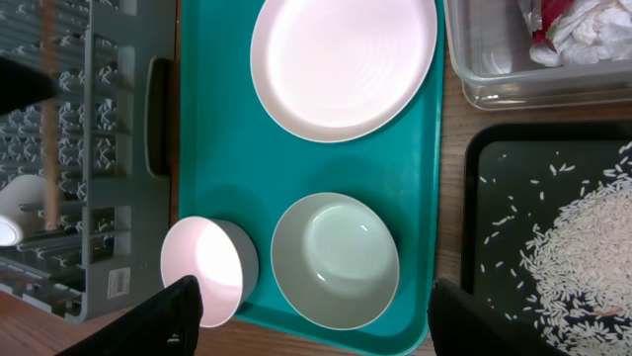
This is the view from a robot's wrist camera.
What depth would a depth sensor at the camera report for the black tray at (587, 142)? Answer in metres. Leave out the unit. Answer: 0.236
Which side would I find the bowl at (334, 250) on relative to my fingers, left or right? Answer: right
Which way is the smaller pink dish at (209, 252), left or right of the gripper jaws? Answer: left
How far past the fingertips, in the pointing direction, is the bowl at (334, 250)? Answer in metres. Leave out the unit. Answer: 0.189
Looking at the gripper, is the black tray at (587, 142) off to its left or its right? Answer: right
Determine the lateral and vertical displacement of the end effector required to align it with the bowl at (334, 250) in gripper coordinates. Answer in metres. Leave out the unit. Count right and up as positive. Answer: (0.020, -0.129)
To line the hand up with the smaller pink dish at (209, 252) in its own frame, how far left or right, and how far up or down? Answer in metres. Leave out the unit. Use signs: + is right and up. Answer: (-0.127, -0.173)
